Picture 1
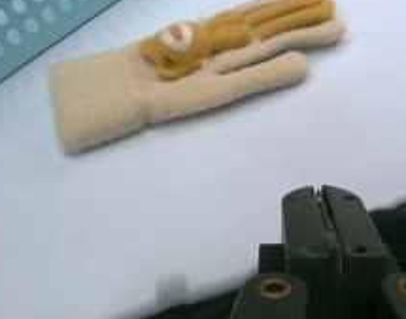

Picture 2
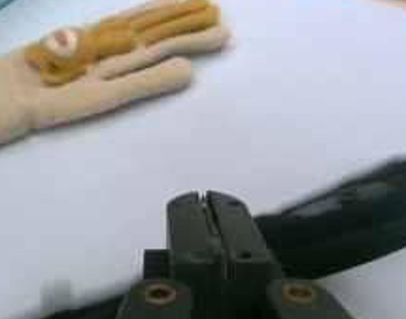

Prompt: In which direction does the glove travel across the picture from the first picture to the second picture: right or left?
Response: left

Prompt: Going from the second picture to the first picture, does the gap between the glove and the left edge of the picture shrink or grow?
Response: grow

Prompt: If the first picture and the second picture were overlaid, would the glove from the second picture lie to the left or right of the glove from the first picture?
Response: left

